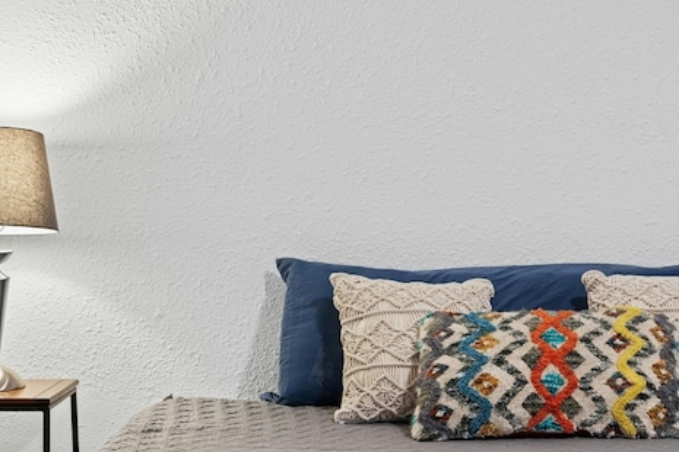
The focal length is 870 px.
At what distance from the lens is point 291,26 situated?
232cm

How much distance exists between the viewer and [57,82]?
2.35 meters

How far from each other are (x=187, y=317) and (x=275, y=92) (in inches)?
25.2

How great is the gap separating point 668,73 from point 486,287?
0.84 meters

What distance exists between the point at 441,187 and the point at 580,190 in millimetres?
369

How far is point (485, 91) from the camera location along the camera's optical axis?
2.30m

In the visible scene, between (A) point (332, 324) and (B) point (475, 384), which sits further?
(A) point (332, 324)

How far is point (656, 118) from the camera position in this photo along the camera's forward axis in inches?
89.6

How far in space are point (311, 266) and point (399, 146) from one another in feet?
1.40

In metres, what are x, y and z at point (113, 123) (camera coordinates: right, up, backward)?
(-0.60, 0.28, -2.34)

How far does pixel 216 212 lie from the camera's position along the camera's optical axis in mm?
2317

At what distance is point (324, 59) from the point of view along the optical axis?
231cm

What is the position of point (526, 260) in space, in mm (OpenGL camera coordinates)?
(494, -91, -2278)

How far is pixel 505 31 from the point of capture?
230 centimetres

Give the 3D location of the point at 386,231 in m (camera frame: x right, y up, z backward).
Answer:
(0.12, -0.01, -2.29)

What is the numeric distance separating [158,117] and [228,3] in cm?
36

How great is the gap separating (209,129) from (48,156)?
434mm

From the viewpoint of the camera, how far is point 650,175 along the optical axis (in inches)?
89.4

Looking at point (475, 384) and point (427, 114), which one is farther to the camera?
point (427, 114)

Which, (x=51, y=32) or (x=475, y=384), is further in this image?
(x=51, y=32)

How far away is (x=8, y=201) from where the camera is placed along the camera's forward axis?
2.02m
